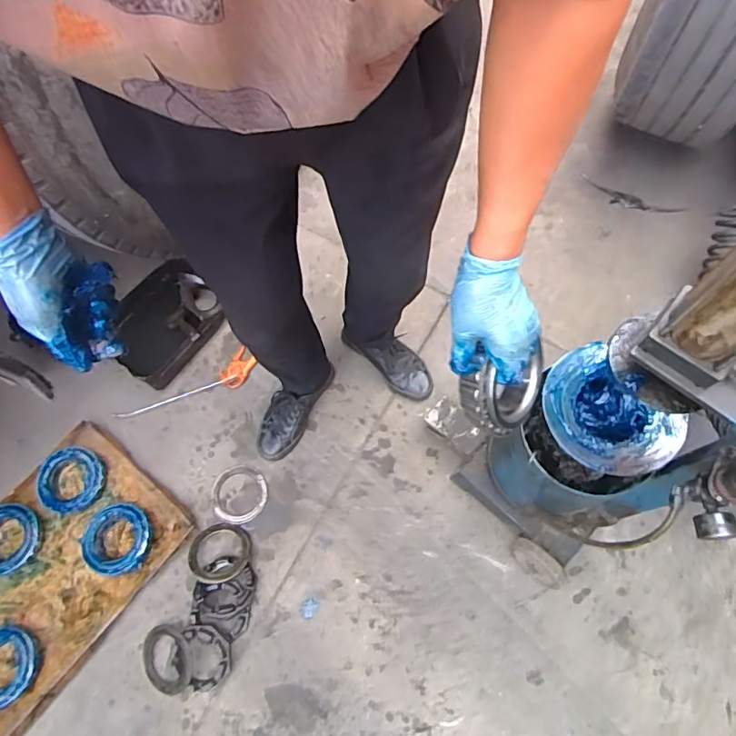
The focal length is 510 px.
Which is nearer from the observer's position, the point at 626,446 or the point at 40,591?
the point at 626,446

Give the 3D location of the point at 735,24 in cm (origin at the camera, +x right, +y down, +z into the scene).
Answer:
(62.5, -58.5, 87.0)

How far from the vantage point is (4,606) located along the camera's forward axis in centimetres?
105.7

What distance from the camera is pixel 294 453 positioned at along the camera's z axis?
1.140m

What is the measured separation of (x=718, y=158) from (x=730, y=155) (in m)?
0.026

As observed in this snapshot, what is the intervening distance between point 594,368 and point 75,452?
1.054 metres

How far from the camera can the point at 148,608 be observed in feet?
3.380

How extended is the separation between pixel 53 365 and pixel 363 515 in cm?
81.2

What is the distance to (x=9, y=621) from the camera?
1.036 meters

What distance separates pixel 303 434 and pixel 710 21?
1087mm

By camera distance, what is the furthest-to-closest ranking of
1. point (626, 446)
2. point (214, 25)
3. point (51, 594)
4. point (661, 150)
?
1. point (661, 150)
2. point (51, 594)
3. point (626, 446)
4. point (214, 25)

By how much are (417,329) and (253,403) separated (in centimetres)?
42.9

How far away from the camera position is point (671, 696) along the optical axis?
0.934m

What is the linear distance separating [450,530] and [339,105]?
939mm

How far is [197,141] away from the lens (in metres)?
0.466

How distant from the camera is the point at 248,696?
0.964m

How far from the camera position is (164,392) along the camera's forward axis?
3.945 feet

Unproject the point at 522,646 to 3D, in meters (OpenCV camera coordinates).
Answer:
(0.293, 0.530, 0.975)

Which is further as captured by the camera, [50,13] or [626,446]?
[626,446]

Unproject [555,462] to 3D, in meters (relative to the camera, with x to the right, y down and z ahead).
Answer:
(0.288, 0.146, 0.786)

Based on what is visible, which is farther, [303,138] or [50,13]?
[303,138]

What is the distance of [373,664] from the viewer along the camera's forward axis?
972 millimetres

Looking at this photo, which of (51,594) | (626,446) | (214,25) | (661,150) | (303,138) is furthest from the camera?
(661,150)
